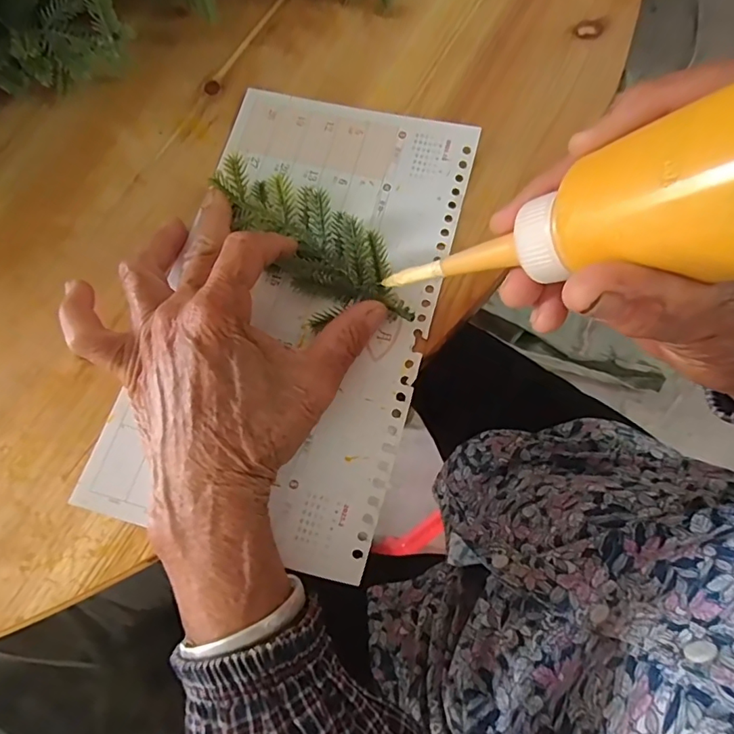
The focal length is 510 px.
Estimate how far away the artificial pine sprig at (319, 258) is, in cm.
26.5
